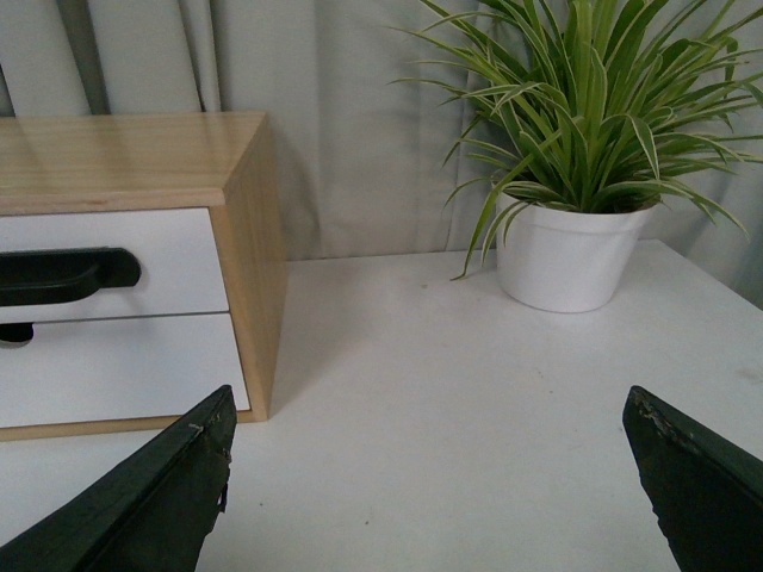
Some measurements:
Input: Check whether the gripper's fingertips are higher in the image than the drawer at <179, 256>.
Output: No.
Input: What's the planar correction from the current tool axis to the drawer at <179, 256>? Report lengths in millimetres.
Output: The gripper should go 145mm to the left and 69mm down.
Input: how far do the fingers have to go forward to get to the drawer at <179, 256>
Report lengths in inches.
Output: 8.3in ahead.
